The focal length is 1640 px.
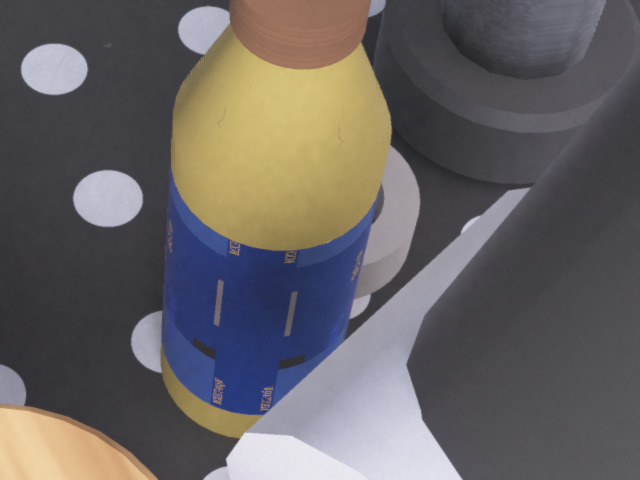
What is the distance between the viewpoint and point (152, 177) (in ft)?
1.692

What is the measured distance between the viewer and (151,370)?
0.478 meters

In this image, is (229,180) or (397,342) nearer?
(397,342)

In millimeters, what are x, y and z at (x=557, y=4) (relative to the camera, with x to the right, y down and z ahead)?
(69, -69, 480)

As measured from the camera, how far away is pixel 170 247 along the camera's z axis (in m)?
0.419

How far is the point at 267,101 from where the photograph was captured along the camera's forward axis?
35.8 cm

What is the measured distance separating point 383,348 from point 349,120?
0.280 ft

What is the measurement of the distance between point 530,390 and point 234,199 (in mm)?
143

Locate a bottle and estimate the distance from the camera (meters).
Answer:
[268, 205], 0.373 meters

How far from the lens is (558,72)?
50.9 cm

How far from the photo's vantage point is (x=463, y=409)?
0.265m

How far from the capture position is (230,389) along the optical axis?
44.6 centimetres

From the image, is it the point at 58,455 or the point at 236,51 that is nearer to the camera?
the point at 58,455

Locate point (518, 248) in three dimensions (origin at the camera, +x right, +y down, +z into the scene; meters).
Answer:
(0.029, 0.001, 0.242)

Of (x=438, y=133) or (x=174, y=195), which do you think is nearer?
(x=174, y=195)

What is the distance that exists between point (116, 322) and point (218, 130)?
0.434ft

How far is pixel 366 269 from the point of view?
48.6cm

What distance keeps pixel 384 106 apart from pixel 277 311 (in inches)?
2.39
